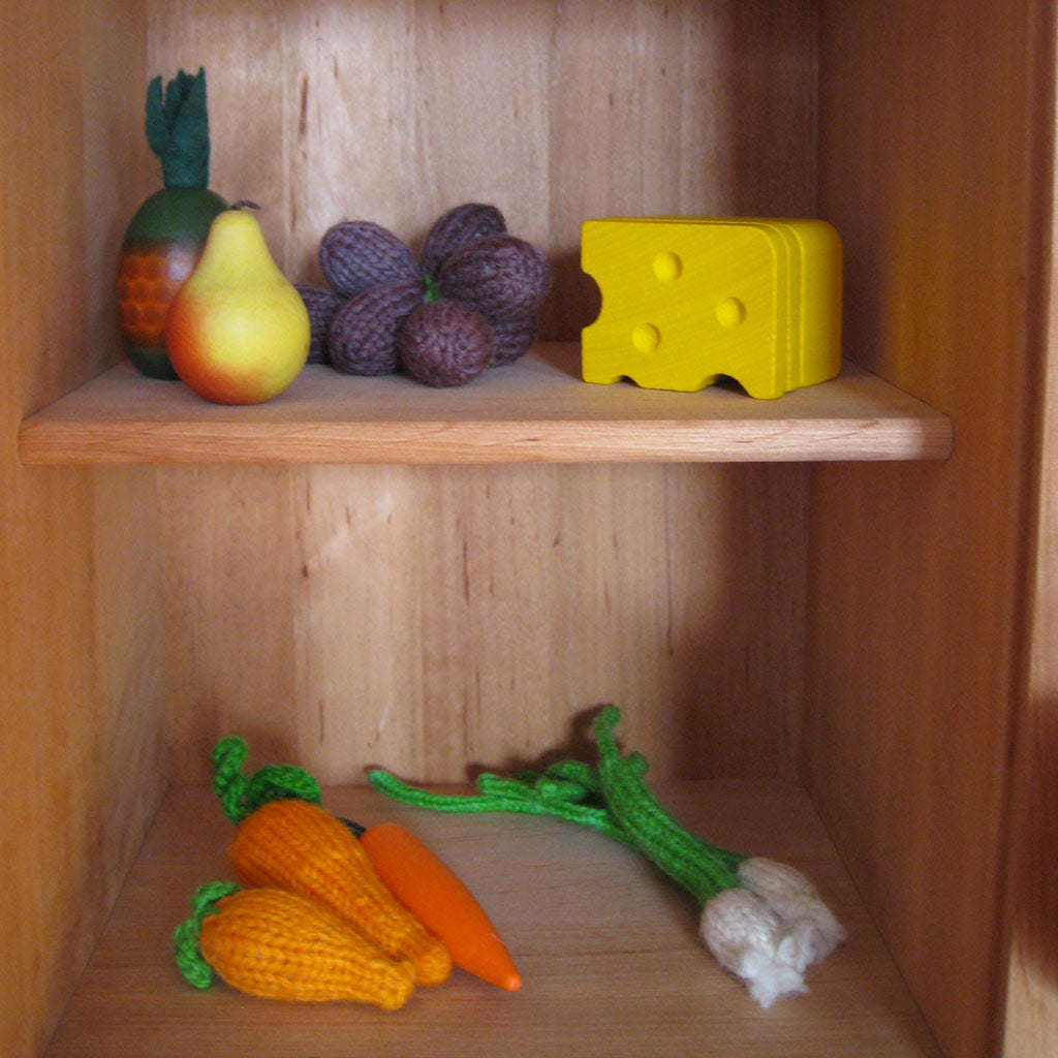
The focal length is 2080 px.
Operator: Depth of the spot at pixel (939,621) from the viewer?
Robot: Approximately 66.0 cm
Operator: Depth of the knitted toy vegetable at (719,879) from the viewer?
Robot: Approximately 72.5 cm
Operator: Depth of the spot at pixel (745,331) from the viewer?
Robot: Approximately 67.7 cm
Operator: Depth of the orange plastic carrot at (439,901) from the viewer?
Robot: Approximately 72.1 cm
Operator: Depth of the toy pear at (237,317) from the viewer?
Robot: Approximately 65.3 cm
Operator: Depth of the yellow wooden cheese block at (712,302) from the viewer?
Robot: Approximately 68.3 cm
